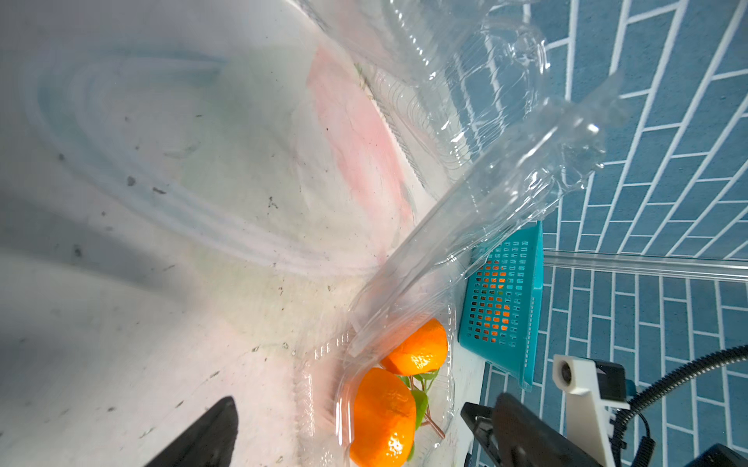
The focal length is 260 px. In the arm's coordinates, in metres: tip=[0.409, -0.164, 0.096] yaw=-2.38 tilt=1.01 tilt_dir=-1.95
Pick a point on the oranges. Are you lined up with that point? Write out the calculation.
Oranges: pixel (385, 408)
Where the gripper would land if it went straight down: (241, 338)
Error right in the image: about 0.072 m
Error up in the image: about -0.063 m
Image right, in the arm's axes = (cos(yaw), sin(yaw)) = (cos(-2.38), sin(-2.38)) = (-0.724, -0.690)
Image up, in the arm's axes = (-sin(yaw), cos(yaw)) = (0.690, -0.724)
Move = error right * image right + error up * image up = 0.072 * (-0.724, -0.690) + (-0.063) * (0.690, -0.724) = (-0.096, -0.004) m
Target = tip + move = (0.409, -0.164) + (-0.096, -0.004) = (0.313, -0.168) m
Distance to move = sqrt((-0.096)^2 + (-0.004)^2) = 0.096 m
Lined up (within 0.02 m)? 0.096 >= 0.02, so no
